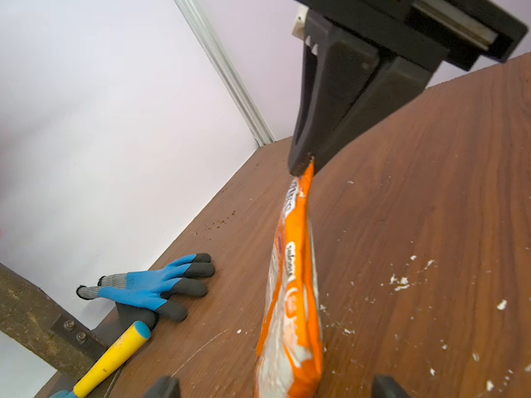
### In the direction the gripper is pointing, how far off is the yellow handle at (138, 335)? I need it in cm.
18.7 cm

### How far left or right of the fingertips is the yellow handle at (138, 335)? I need it in cm.
left 15.2 cm

